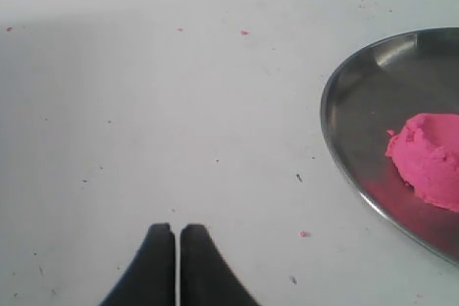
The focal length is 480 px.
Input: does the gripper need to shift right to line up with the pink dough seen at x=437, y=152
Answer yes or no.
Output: yes
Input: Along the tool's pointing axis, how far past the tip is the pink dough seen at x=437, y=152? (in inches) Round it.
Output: 6
